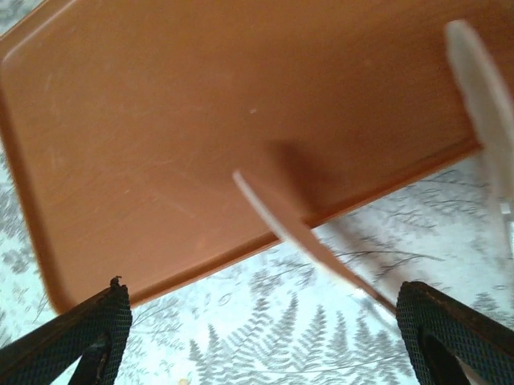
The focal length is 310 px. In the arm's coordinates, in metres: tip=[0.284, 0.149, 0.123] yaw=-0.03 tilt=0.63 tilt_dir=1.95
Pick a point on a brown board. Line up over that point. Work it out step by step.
Brown board: at (136, 102)
Where the gripper would land: (312, 260)
Error right in the picture ≈ -0.132 m
Error up in the picture ≈ 0.122 m
Picture right, in the arm's axes = (cos(yaw), sin(yaw)) = (cos(-0.03), sin(-0.03)) = (1.000, -0.030)
Picture up, in the arm's axes = (-sin(yaw), cos(yaw)) = (0.030, 1.000)
Move = error right × picture right + error up × picture up = -0.132 × (1.000, -0.030) + 0.122 × (0.030, 1.000) = (-0.128, 0.126) m
Goal = tip + move = (0.284, 0.149) + (-0.128, 0.126) = (0.156, 0.275) m
Distance to move = √((-0.128)² + 0.126²) = 0.180 m
Lined up before moving (within 0.02 m)? 0.180 ≥ 0.02, so no
